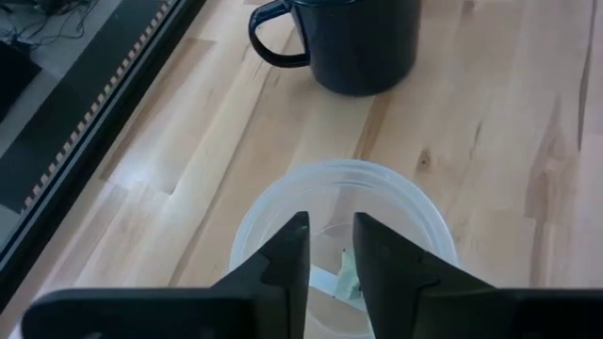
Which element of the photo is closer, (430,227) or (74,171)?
(430,227)

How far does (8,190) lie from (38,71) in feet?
2.727

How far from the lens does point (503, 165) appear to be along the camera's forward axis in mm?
191

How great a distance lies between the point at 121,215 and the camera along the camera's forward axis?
0.835 ft

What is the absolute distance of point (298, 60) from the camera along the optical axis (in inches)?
9.61

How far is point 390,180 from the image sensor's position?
15.1 centimetres

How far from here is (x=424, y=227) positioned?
14.4cm

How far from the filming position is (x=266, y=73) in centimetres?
27.7

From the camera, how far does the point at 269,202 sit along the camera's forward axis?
161 mm

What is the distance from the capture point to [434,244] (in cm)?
13.8

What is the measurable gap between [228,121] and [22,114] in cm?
216.5

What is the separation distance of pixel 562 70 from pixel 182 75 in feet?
1.042

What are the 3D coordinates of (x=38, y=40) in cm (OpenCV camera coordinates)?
(-178.6, -88.9, 202.9)

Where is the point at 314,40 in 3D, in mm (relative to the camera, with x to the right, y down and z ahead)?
(7, -88, 203)

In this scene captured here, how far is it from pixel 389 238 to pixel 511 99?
0.185m

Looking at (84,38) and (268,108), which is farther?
(84,38)

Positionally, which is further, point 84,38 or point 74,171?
point 84,38
